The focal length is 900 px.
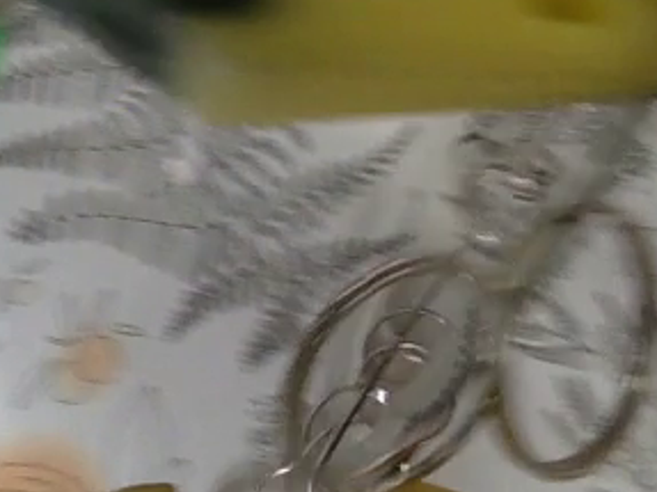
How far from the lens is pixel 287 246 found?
0.212 meters

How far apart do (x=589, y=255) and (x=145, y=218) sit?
0.344 feet

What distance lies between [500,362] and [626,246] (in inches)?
1.64

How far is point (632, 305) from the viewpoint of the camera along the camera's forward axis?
0.690 feet

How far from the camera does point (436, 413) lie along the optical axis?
0.201 meters

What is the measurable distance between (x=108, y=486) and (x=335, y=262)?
0.071 metres

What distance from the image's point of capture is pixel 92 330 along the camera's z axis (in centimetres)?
20.4

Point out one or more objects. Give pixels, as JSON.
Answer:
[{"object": "keyring", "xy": [440, 346]}]

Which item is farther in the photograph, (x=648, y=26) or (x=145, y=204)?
(x=145, y=204)

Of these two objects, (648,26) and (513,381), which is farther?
(513,381)

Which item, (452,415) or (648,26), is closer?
(648,26)

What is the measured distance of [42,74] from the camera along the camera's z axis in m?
0.222

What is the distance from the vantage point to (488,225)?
0.215 meters

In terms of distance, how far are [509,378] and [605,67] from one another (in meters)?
0.149

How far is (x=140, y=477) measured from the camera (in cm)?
19.5

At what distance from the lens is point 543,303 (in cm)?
21.0

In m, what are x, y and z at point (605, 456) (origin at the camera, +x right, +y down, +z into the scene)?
(0.059, 0.045, 0.200)

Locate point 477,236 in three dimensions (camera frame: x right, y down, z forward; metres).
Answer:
(0.035, -0.002, 0.214)
